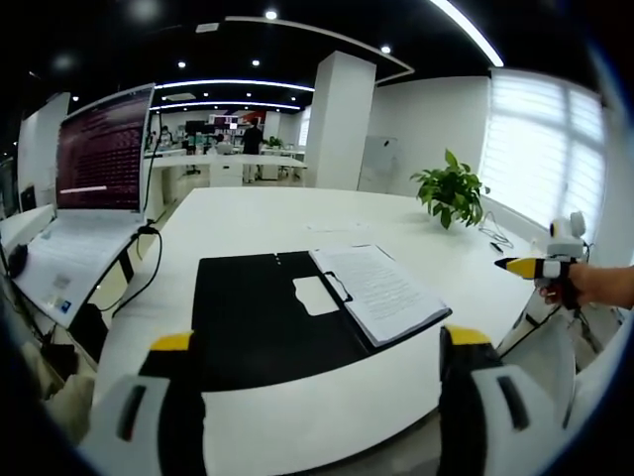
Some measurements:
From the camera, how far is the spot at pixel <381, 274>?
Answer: roughly 46.0 cm
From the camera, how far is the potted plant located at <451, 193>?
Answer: roughly 79.7 cm
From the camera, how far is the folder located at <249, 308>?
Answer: roughly 32.7 cm
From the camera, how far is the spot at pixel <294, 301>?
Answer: roughly 36.2 cm
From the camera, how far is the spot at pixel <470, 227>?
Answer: roughly 104.9 cm
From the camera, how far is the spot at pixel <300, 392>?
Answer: roughly 20.8 cm
